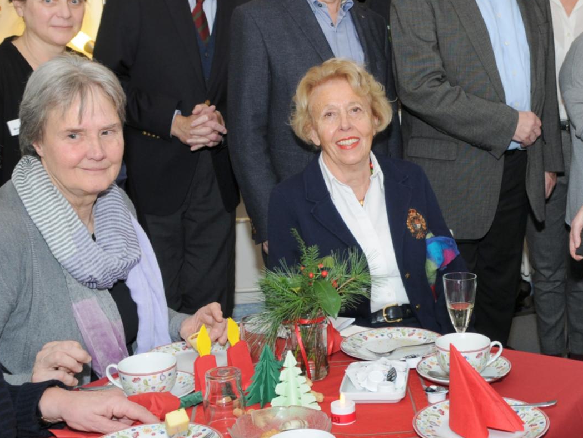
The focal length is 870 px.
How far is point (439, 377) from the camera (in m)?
1.73
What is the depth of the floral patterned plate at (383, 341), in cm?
195.5
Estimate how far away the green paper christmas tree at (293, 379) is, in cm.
158.1
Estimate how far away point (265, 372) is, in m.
1.66
